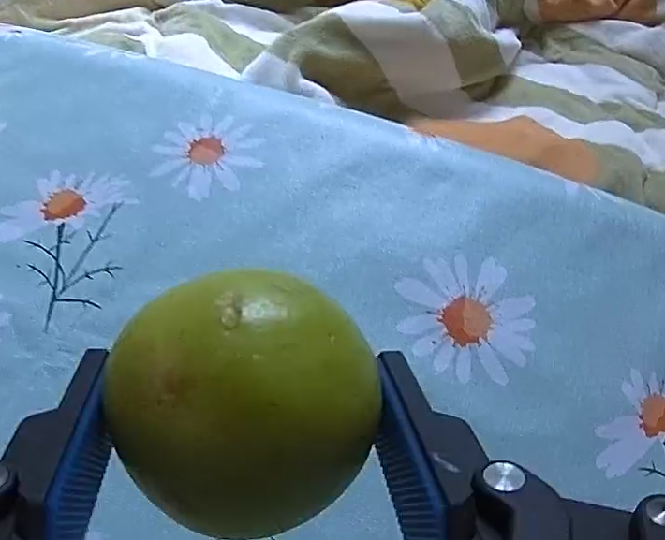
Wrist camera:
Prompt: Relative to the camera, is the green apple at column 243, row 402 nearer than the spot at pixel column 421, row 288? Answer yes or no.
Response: Yes

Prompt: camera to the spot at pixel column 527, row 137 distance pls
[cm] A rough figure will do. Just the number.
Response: 50

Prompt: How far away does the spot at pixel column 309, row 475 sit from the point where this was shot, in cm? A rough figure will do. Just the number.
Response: 9

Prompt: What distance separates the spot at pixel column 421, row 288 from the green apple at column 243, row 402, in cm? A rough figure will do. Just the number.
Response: 16

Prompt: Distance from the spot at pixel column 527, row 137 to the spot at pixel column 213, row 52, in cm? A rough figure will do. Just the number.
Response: 33

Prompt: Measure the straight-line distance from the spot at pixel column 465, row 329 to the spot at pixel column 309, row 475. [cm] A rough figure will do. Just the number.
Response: 16

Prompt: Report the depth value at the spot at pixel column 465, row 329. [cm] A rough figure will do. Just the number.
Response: 23

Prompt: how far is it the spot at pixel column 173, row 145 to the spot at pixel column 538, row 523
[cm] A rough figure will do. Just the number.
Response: 25

